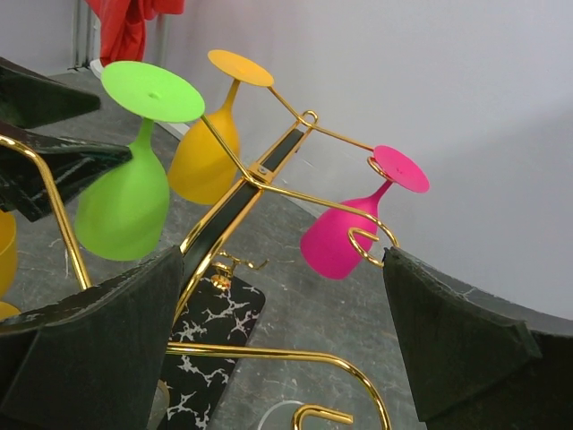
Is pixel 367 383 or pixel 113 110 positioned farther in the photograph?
pixel 113 110

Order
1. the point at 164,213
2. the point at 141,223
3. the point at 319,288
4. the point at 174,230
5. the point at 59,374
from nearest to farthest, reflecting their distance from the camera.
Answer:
the point at 59,374 → the point at 141,223 → the point at 164,213 → the point at 174,230 → the point at 319,288

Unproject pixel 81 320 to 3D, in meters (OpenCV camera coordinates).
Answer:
(-0.044, 0.022, 0.075)

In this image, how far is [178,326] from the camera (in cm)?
42.8

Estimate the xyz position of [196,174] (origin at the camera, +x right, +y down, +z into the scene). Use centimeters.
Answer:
(-10.6, -4.9, 41.2)

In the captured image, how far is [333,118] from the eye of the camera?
630 millimetres

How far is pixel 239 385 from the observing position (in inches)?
16.82

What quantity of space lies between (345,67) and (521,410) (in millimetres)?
591

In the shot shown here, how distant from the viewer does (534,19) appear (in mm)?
459

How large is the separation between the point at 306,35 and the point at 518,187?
430mm

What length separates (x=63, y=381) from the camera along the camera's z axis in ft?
0.224

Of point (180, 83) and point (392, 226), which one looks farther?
point (392, 226)

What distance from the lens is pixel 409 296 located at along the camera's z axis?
0.118 meters

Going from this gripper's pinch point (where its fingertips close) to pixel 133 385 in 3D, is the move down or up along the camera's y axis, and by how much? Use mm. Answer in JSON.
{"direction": "down", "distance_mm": 32}

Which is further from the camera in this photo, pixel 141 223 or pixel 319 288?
pixel 319 288

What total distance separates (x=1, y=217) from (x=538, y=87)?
0.652m

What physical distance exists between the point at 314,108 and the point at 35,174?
492 mm

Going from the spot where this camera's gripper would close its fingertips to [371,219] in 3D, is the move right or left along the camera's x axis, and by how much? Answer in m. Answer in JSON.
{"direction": "right", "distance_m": 0.072}

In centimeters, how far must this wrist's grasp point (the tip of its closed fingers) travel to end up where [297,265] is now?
47.0

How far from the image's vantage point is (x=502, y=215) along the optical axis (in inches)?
23.45

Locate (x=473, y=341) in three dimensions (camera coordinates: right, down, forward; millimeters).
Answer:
(42, 28, 79)

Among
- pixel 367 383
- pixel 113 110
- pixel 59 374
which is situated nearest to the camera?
pixel 59 374

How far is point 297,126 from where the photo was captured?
36.3 centimetres

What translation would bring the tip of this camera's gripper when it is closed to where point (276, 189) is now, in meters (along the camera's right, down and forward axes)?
(-0.005, -0.036, 0.104)

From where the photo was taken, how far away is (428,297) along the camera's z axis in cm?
10.2

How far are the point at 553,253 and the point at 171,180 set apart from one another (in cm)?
63.4
